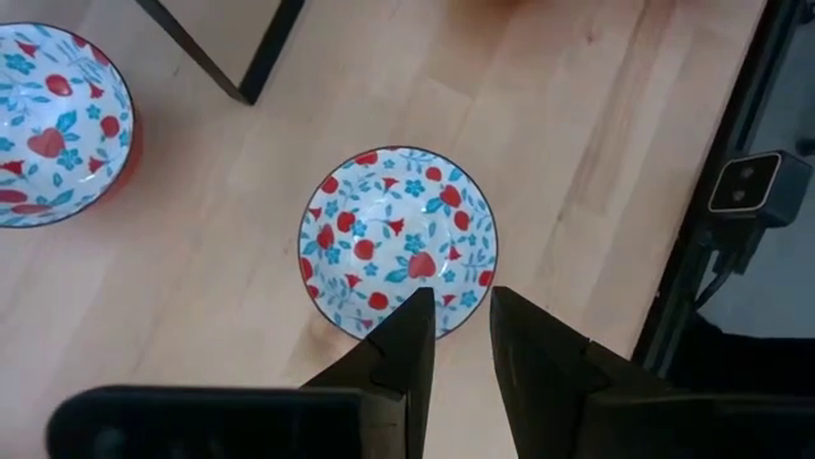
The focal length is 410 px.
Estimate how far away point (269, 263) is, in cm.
29.6
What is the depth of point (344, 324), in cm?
24.6
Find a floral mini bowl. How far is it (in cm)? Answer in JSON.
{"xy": [397, 227], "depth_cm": 29.5}
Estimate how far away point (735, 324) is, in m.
0.321
